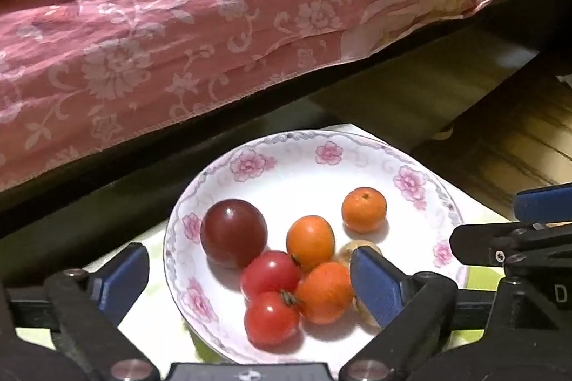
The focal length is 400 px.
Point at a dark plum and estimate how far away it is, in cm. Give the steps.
Pixel: (234, 233)
Opposite edges: (233, 198), (233, 270)
Span in the image = 270 - 198 = 72 px
Physical span ≈ 4.2 cm
Depth = focal length × physical span / span in the image = 400 × 4.2 / 72 = 23.3 cm
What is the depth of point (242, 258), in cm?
22.9
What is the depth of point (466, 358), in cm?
5.7
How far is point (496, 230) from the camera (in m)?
0.145
